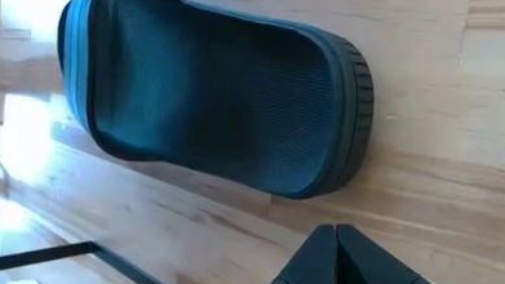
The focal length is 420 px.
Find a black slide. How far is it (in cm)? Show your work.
Position in the image: (215, 91)
Edge pixels: (189, 167), (233, 13)
Size in pixels = sqrt((233 - 189)**2 + (167 - 13)**2) = 160 px
Actual size ~ 8.4 cm
Distance = focal length * actual size / size in pixels = 420 * 8.4 / 160 = 22.1 cm
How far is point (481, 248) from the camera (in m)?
0.167
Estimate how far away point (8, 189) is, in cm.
46.6
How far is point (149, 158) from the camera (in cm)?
24.9
